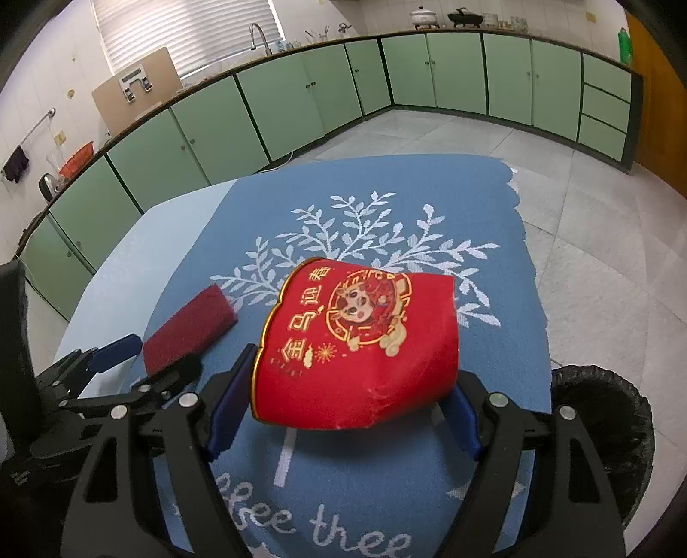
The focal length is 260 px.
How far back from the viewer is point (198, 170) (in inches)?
49.97

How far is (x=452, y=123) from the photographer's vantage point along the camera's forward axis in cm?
156.9

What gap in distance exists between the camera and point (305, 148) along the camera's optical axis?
5.716ft

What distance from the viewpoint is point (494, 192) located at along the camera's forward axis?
18.8cm

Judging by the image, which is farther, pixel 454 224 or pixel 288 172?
pixel 288 172

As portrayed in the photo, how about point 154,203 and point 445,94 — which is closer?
point 154,203

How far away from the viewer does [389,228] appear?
0.615ft

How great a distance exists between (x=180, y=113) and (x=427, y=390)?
64.24 inches

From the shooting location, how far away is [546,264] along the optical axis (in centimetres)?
68.1

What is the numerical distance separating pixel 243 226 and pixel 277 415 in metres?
0.20

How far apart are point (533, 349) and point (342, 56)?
2.19m

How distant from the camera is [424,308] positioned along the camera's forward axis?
0.09 meters

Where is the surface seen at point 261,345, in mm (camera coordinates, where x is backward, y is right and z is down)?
(-105, -35, 27)

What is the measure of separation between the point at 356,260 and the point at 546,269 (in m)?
0.82

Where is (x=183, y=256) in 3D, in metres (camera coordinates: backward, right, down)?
(-0.241, -0.172, -0.026)

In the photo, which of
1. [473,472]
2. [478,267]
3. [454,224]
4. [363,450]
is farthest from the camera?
[454,224]

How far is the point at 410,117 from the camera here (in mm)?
1785
